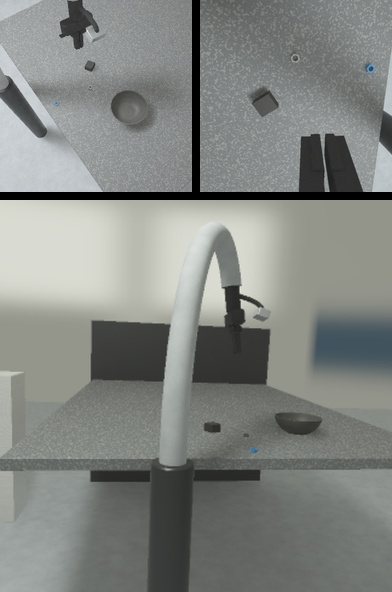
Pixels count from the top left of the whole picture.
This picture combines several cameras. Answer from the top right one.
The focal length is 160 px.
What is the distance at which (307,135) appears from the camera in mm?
379

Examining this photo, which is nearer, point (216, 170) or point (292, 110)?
point (292, 110)

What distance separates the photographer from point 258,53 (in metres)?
0.323

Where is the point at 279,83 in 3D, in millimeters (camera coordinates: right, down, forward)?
(-33, -26, 341)

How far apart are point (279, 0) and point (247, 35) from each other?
0.277ft

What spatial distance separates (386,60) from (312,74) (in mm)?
162

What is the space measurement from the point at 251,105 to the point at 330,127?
18.1cm

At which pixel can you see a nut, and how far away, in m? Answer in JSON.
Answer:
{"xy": [298, 59], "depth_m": 0.321}

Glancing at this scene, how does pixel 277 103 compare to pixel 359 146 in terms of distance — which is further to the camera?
pixel 359 146

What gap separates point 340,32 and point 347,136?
23.4 centimetres

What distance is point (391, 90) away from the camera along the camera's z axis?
3.506 ft

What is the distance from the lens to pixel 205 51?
318 mm

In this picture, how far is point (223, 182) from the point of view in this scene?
404 mm

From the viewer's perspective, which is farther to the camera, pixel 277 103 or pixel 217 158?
pixel 217 158

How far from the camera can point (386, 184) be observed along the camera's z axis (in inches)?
51.22

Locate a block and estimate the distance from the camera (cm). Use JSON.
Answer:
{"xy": [265, 104], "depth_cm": 32.6}

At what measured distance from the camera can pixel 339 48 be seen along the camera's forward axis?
326mm

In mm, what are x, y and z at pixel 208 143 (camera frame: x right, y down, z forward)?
(-188, 102, 372)

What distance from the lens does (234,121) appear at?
360 mm
